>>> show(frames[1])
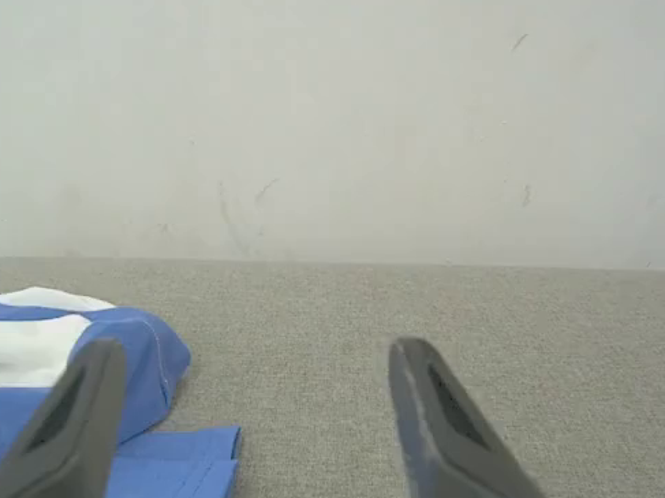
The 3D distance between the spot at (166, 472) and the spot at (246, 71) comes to 372 millimeters.
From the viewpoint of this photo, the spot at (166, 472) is 256 millimeters away.
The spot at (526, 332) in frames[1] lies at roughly 379 millimeters from the camera.
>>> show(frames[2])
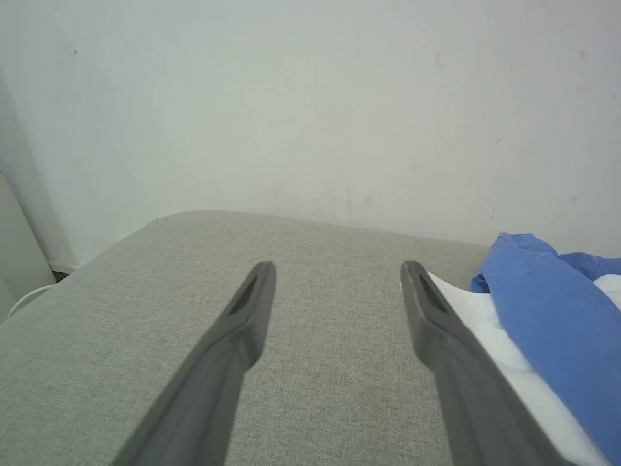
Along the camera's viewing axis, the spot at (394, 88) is 493 millimeters out.
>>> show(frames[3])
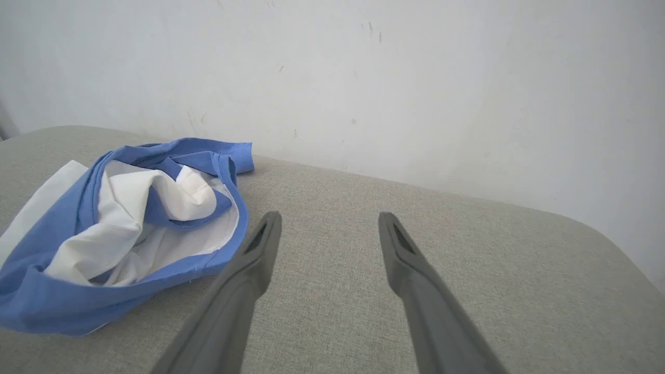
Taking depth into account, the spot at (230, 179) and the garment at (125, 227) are 101 millimeters apart.
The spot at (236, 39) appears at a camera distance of 481 millimeters.
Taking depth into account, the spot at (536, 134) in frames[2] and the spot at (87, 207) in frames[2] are 949 millimeters apart.
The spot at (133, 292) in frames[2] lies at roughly 336 millimeters from the camera.
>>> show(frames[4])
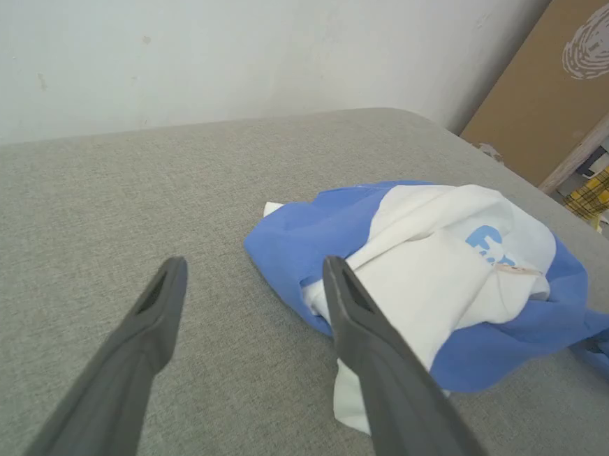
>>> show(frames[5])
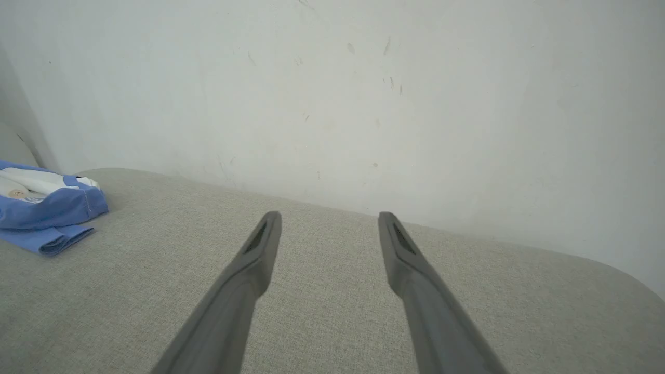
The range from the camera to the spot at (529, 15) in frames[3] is 357 millimeters.
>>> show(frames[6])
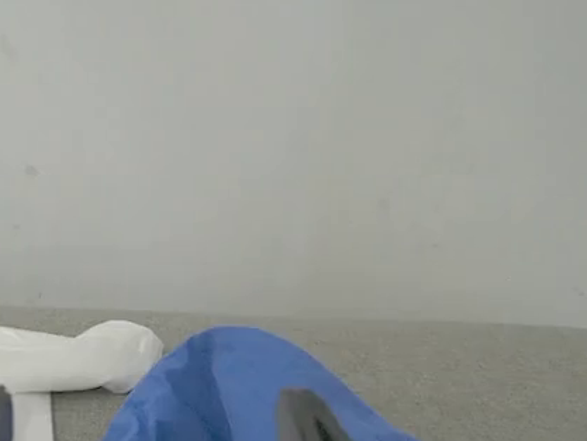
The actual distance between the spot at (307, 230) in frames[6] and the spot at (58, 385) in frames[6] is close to 277 millimeters.
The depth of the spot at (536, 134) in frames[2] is 464 millimeters.
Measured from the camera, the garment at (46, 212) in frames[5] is 325 millimeters away.
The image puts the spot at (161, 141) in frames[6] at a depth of 513 millimeters.
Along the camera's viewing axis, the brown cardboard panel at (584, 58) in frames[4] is 745 millimeters out.
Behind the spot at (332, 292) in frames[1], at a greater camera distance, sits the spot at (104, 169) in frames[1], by 170 millimeters.
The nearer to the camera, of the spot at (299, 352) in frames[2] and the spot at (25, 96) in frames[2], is the spot at (299, 352) in frames[2].
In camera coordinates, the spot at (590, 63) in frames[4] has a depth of 743 millimeters.
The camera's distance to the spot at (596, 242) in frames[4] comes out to 421 millimeters.
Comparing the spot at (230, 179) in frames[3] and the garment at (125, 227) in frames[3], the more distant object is the spot at (230, 179) in frames[3].
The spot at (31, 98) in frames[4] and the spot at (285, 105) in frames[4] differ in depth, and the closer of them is the spot at (31, 98) in frames[4].
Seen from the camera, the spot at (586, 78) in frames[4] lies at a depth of 758 millimeters.
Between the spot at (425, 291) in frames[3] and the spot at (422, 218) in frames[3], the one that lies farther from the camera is the spot at (422, 218) in frames[3].
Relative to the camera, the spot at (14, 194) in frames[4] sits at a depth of 220 millimeters.
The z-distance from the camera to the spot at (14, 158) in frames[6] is 505 millimeters.
